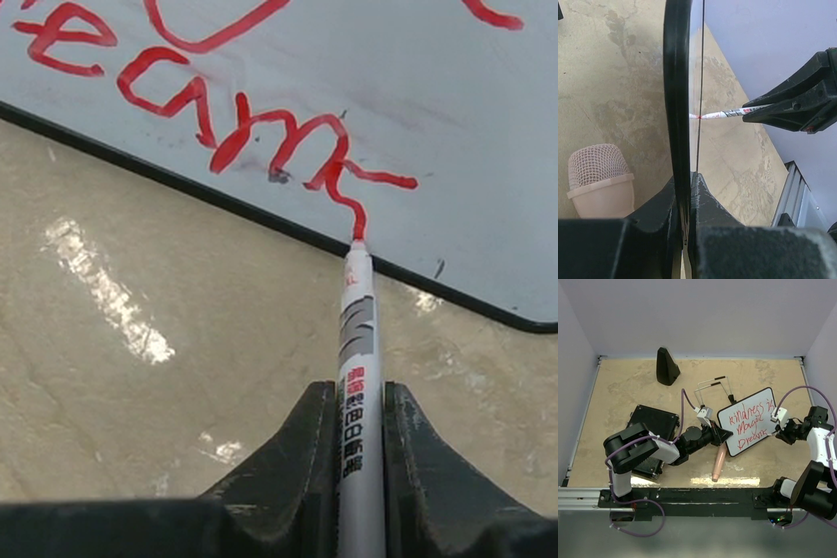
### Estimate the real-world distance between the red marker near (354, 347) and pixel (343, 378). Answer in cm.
About 1.0cm

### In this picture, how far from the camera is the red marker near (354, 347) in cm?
About 14.2cm

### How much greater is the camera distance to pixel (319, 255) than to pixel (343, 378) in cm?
About 7.5cm

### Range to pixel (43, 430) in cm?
About 21.4cm

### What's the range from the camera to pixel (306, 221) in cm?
About 20.7cm

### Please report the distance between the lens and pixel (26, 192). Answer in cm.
About 20.8cm

